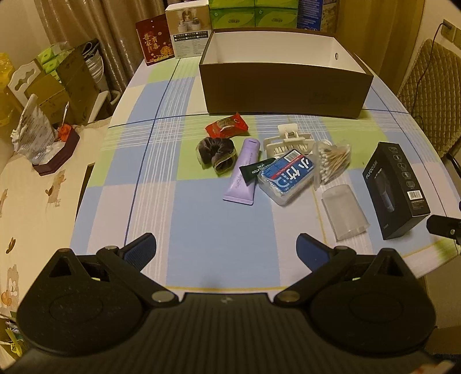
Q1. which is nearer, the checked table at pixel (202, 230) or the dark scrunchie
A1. The checked table.

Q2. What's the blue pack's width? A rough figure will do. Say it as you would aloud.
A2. Six centimetres.

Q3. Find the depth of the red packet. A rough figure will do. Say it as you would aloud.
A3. Thirty-eight centimetres.

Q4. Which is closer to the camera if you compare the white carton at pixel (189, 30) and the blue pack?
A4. The blue pack.

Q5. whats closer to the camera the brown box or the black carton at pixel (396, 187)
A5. The black carton.

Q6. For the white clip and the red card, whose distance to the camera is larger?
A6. The red card.

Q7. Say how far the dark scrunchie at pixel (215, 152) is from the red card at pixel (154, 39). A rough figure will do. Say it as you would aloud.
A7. Forty-nine centimetres.

